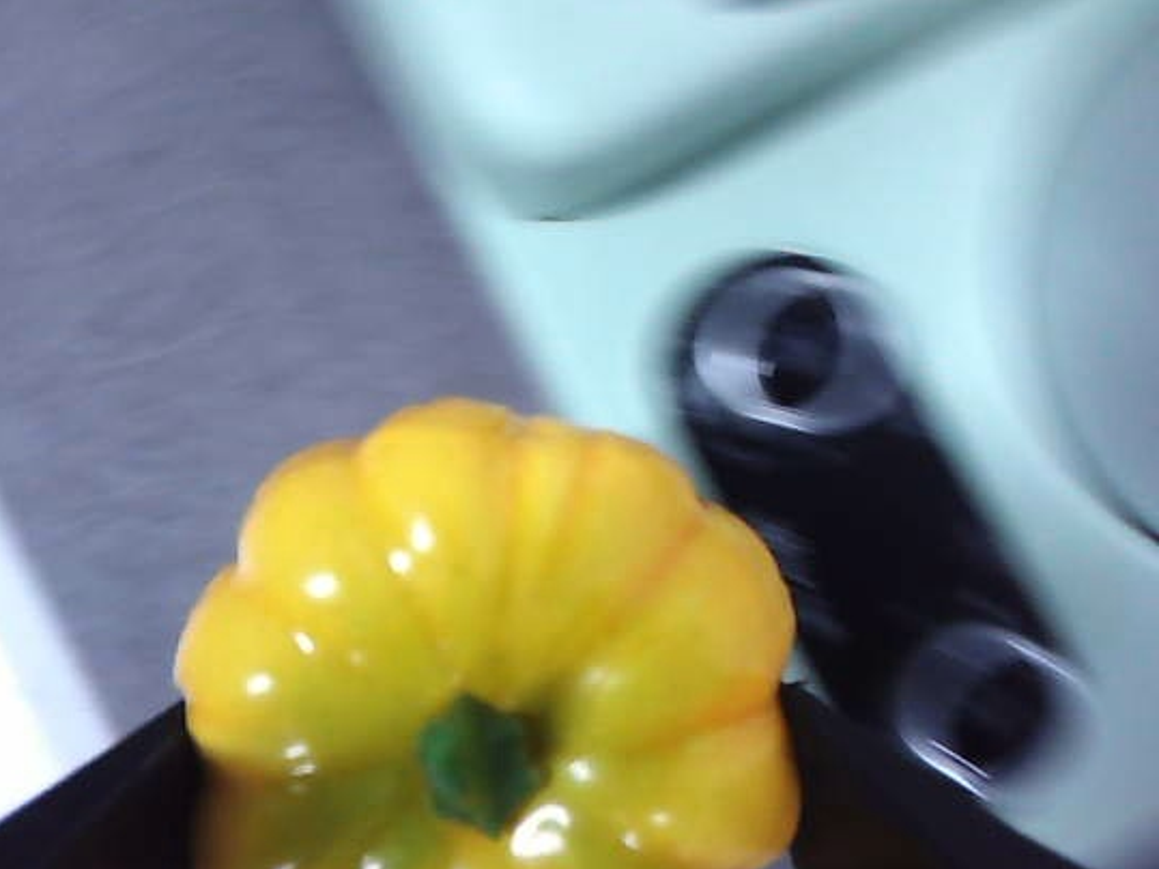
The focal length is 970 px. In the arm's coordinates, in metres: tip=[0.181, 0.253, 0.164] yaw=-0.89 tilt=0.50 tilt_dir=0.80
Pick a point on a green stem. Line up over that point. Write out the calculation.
Green stem: pixel (476, 764)
Spot straight below the gripper: (495, 724)
Offset right in the image ~ -0.001 m
Offset up in the image ~ -0.001 m
Image right, in the arm's axes = (cos(yaw), sin(yaw)) = (cos(-0.89), sin(-0.89)) = (0.629, -0.777)
Image up, in the arm's axes = (-sin(yaw), cos(yaw)) = (0.777, 0.629)
Move = offset right * image right + offset up * image up = -0.001 * (0.629, -0.777) + (-0.001) * (0.777, 0.629) = (-0.001, 0.000) m
New position = tip + move = (0.181, 0.253) + (-0.001, 0.000) = (0.180, 0.253) m
Distance to move = sqrt((-0.001)**2 + 0.000**2) = 0.001 m
Lined up to begin with (within 0.02 m)? 0.001 < 0.02, so yes
